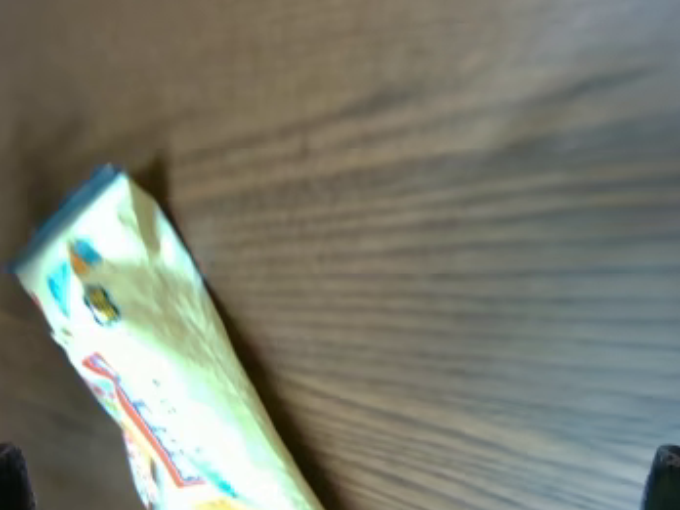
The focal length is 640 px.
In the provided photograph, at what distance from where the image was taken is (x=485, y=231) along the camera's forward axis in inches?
8.34

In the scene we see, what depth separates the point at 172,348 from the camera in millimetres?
281

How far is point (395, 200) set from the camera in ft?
0.747

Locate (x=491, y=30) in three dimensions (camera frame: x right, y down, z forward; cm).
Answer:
(4.6, -6.8, 19.1)

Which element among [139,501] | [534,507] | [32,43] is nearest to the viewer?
[534,507]

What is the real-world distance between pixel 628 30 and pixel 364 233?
0.110 meters

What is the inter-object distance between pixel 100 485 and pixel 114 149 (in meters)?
0.237

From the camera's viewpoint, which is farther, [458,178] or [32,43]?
[32,43]

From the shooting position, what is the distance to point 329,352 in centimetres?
26.8

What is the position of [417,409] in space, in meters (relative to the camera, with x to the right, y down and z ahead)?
(0.030, 0.061, 0.250)

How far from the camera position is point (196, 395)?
0.281m

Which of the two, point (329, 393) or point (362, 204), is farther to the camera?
point (329, 393)

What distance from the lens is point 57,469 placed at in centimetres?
44.7

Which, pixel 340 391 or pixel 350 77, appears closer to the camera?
pixel 350 77

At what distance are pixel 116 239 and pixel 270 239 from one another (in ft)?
0.231

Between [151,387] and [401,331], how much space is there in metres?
0.120

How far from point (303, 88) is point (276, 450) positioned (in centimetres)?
15.6

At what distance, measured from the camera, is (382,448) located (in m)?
0.267

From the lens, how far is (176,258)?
29.1 cm

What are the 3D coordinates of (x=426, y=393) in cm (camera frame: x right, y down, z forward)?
(3.3, 5.3, 24.5)

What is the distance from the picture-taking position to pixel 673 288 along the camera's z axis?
0.604 ft

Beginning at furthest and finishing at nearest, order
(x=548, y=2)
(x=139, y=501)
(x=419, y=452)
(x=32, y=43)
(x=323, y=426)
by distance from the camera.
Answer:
(x=139, y=501) > (x=32, y=43) > (x=323, y=426) > (x=419, y=452) > (x=548, y=2)

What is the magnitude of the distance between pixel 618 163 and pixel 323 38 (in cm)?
10.8
